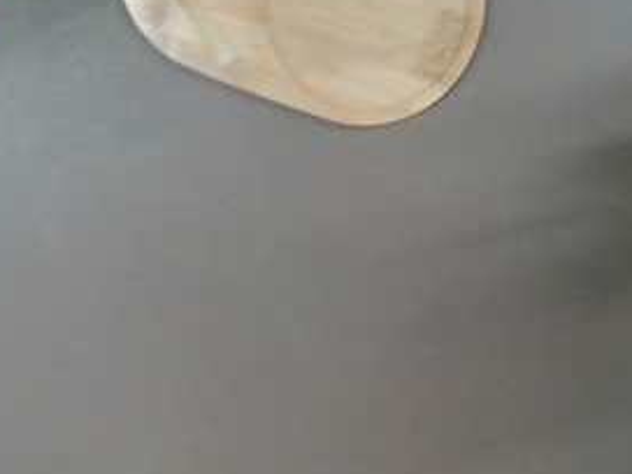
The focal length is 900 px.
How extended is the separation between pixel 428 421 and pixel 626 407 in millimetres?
132

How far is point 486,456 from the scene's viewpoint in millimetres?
599

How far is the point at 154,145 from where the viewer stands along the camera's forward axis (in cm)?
57.8

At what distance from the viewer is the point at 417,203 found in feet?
1.889

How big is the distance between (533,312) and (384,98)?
16.7 cm

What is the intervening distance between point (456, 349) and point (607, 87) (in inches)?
7.36

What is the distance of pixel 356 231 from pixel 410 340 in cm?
8.0

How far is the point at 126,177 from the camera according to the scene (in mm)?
581

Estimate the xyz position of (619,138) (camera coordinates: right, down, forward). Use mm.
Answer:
(186, -59, 564)

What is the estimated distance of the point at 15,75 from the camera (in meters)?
0.575

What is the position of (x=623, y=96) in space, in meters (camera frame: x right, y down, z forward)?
(0.187, -0.084, 0.561)

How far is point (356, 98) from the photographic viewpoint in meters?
0.559

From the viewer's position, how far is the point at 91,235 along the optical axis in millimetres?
588

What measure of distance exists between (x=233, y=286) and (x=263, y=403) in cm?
8.2

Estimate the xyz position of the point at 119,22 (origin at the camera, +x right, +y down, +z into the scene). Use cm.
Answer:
(-11.9, -12.9, 56.8)

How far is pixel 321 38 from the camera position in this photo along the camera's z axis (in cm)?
55.4

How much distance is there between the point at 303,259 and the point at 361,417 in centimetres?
11.4

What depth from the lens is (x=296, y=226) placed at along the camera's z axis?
58.1cm
